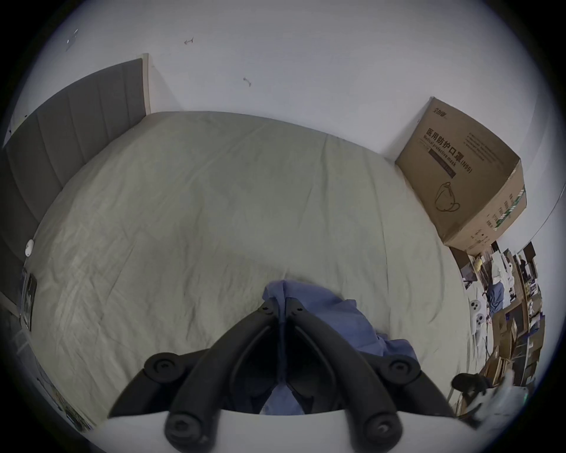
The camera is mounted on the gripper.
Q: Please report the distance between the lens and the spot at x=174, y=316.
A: 0.190m
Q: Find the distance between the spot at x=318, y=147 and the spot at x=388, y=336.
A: 0.644m
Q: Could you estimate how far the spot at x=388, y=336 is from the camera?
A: 0.232m
